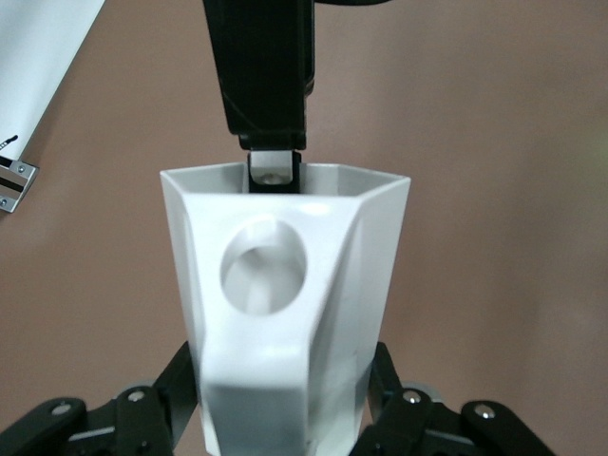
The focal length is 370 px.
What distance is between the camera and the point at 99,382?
20.89 inches

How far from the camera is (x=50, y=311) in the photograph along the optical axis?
54.9cm

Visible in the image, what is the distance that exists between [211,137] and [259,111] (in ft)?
1.65

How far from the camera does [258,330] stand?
98mm

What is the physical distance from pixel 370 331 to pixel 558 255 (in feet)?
1.88

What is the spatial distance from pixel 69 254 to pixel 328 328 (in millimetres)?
591

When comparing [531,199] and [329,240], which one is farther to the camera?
[531,199]

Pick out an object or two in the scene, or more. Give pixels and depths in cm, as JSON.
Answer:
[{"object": "cup", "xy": [285, 313], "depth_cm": 9.7}]

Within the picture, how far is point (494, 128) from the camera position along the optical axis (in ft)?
1.98

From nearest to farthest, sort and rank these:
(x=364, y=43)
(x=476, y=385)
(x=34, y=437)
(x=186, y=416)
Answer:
(x=34, y=437) → (x=186, y=416) → (x=476, y=385) → (x=364, y=43)

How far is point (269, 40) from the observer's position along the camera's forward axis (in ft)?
0.37

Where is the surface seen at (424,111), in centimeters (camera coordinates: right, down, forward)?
(19.4, -20.0, 60.8)

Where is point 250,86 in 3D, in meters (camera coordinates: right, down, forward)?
(-0.019, -0.049, 0.123)

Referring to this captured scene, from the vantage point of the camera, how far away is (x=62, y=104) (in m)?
0.61

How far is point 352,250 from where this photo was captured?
102 mm

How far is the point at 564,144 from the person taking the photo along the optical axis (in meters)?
0.60

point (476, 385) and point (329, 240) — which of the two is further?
point (476, 385)

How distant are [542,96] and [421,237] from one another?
32.6 cm
